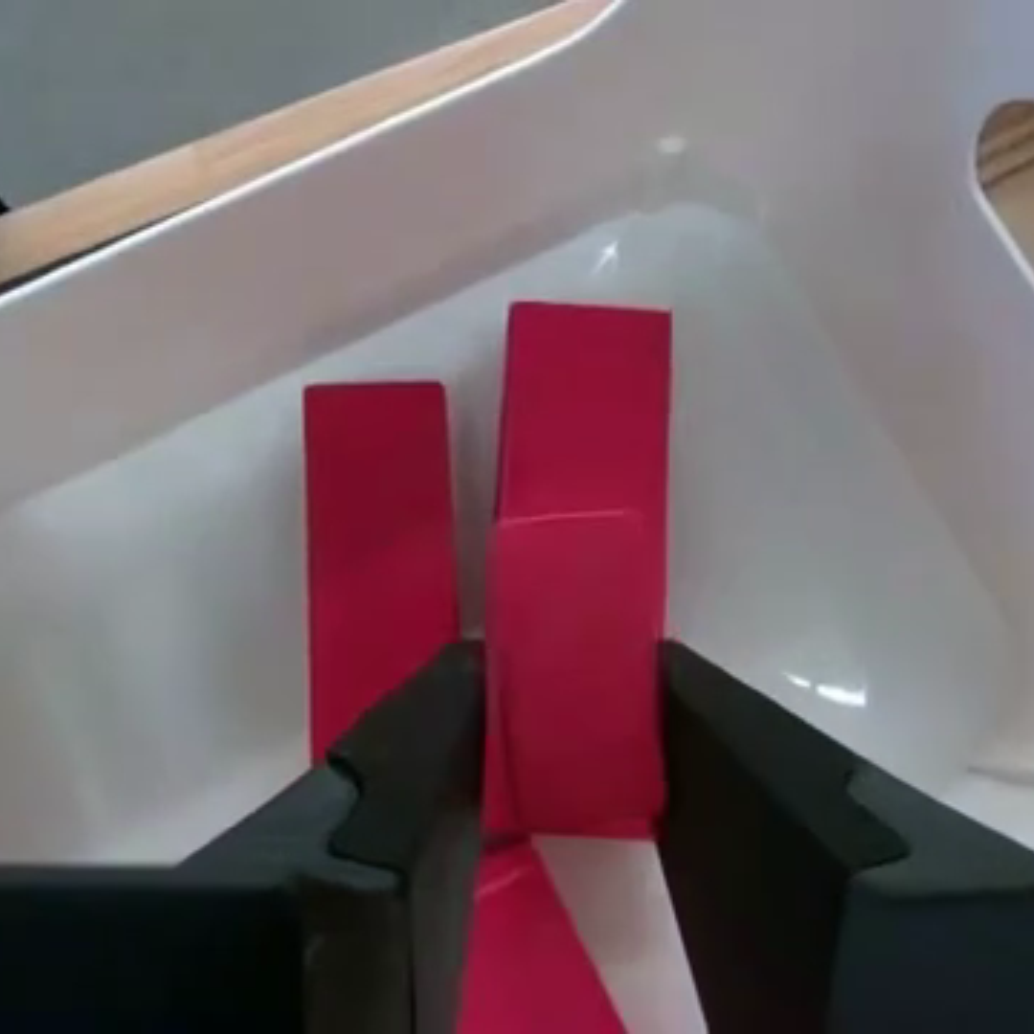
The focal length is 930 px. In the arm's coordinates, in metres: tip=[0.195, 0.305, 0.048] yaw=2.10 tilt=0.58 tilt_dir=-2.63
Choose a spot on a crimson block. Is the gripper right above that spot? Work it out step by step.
Crimson block: pixel (578, 621)
Spot straight below the gripper: (577, 688)
Offset right in the picture: about -0.001 m
Offset up in the picture: about 0.006 m
Picture right, in the arm's axes = (cos(yaw), sin(yaw)) = (cos(2.10), sin(2.10)) = (-0.505, 0.863)
Picture up, in the arm's axes = (-sin(yaw), cos(yaw)) = (-0.863, -0.505)
Move = offset right * picture right + offset up * picture up = -0.001 * (-0.505, 0.863) + 0.006 * (-0.863, -0.505) = (-0.005, -0.004) m
Goal = tip + move = (0.195, 0.305) + (-0.005, -0.004) = (0.190, 0.301) m
Length of the move = sqrt((-0.005)^2 + (-0.004)^2) = 0.006 m
Lined up (within 0.02 m)? 0.006 < 0.02, so yes
